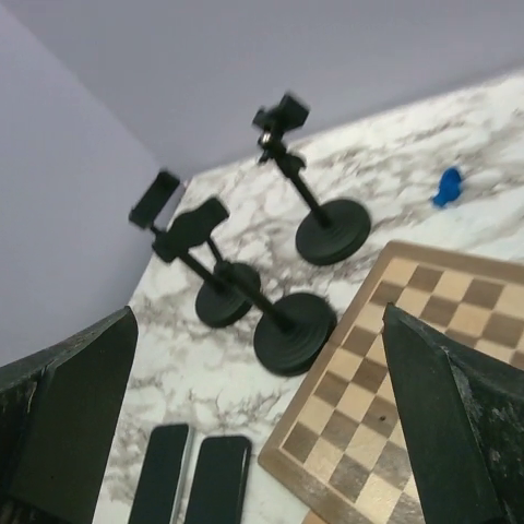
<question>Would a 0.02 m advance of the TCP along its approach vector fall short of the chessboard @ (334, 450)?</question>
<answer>Yep.</answer>
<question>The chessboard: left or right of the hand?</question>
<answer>Right.</answer>
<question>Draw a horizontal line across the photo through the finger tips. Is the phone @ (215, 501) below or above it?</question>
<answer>Below.</answer>
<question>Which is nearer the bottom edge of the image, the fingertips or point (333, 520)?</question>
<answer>Point (333, 520).</answer>
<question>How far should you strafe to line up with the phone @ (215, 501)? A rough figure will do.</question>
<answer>Left: 0.06 m.</answer>
